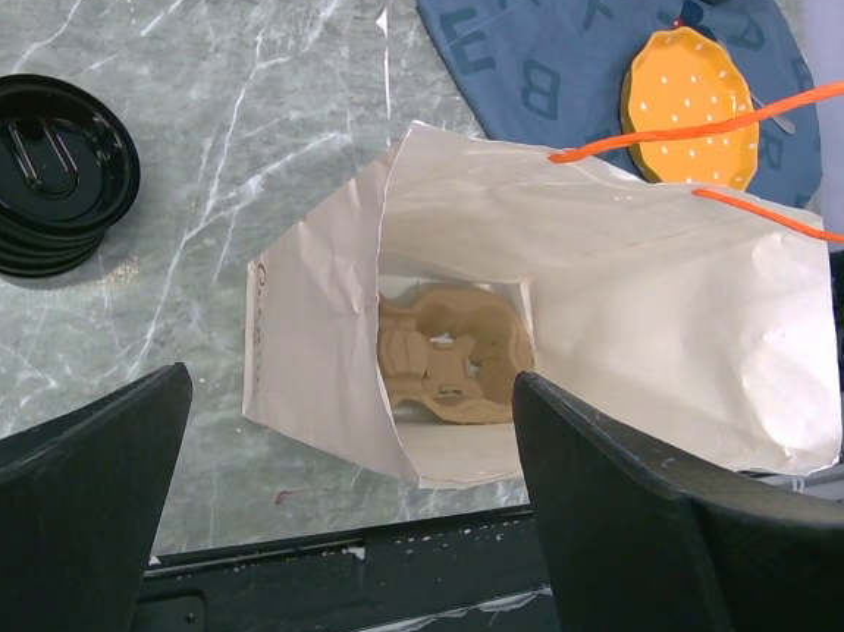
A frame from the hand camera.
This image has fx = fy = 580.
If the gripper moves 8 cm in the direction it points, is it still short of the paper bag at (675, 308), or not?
Yes
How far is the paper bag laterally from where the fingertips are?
17.4 cm right
